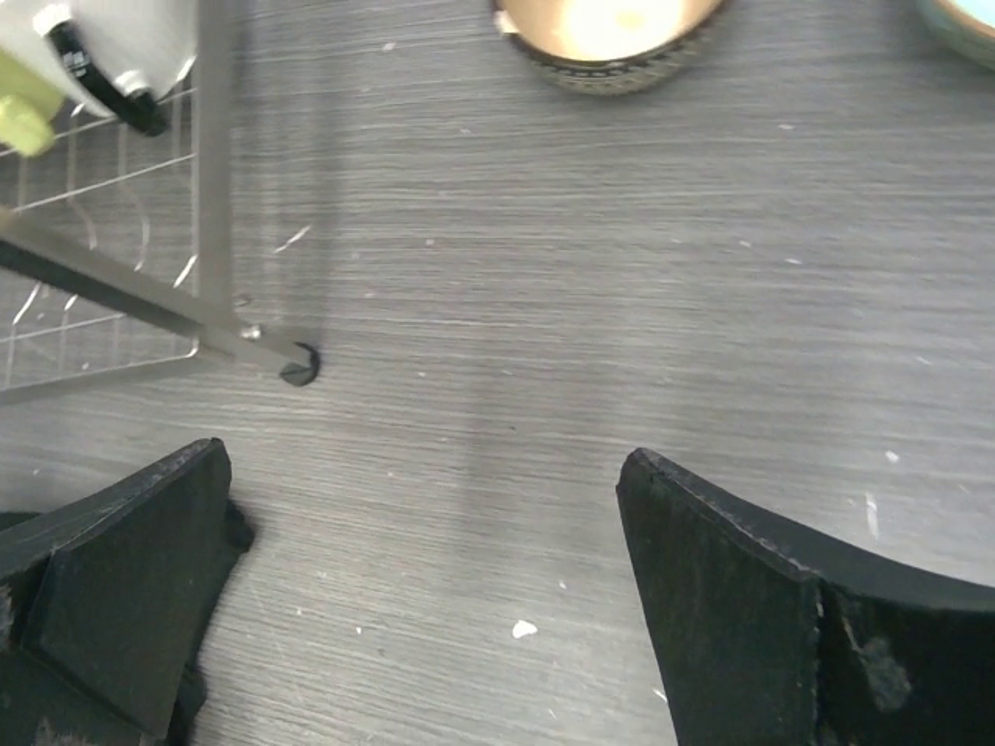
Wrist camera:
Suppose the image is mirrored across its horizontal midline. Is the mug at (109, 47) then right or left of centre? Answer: left
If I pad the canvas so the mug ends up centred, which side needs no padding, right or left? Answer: right
